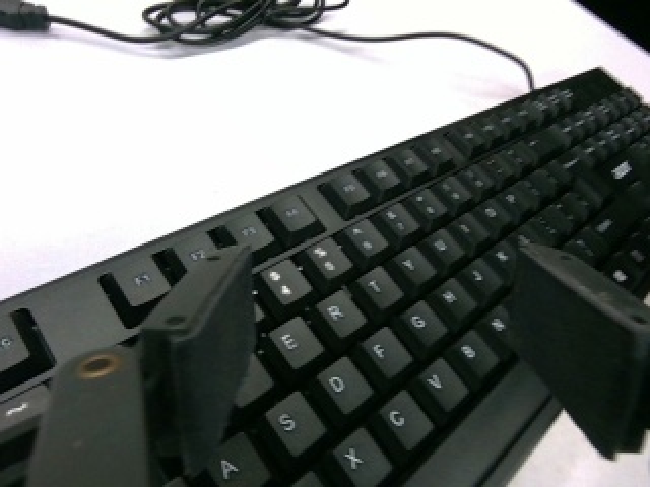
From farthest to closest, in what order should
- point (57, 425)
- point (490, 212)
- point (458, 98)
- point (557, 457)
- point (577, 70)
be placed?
1. point (577, 70)
2. point (458, 98)
3. point (490, 212)
4. point (557, 457)
5. point (57, 425)

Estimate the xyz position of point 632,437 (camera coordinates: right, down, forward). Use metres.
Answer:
(0.049, 0.031, 0.068)

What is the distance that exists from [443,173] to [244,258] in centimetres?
13.9

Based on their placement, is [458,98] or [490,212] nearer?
[490,212]

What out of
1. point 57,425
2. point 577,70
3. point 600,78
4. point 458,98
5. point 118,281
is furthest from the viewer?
point 577,70

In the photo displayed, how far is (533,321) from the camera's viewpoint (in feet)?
0.292

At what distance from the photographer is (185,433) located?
0.069 meters

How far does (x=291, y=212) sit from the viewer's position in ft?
0.535

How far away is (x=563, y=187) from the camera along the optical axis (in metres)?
0.226

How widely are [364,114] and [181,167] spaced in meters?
0.109

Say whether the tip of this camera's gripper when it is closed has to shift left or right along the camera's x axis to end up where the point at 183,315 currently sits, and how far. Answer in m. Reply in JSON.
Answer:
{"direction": "left", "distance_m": 0.038}

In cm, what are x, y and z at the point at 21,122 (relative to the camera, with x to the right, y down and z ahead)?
(-12.2, -4.9, 18.4)

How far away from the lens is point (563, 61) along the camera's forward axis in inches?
14.29

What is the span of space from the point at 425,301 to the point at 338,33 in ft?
0.647

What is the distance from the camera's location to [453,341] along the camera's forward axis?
156mm

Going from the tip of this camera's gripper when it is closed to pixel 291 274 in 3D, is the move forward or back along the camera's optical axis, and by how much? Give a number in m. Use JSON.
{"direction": "forward", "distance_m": 0.035}

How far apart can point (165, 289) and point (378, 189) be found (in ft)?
0.303

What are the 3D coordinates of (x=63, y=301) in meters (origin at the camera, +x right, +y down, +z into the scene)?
(-0.073, 0.016, 0.128)

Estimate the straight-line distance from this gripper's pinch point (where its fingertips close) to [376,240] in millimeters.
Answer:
55

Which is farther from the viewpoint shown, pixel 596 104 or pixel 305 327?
pixel 596 104

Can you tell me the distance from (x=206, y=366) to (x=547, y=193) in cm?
19.9

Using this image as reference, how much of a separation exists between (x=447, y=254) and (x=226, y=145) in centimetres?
11.2

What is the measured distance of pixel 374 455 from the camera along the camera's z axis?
0.124m

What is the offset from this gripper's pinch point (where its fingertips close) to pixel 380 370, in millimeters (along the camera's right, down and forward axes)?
(2, 32, 25)

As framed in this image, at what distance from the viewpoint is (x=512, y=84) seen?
317 mm

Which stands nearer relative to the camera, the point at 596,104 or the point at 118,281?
the point at 118,281

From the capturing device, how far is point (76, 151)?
182mm
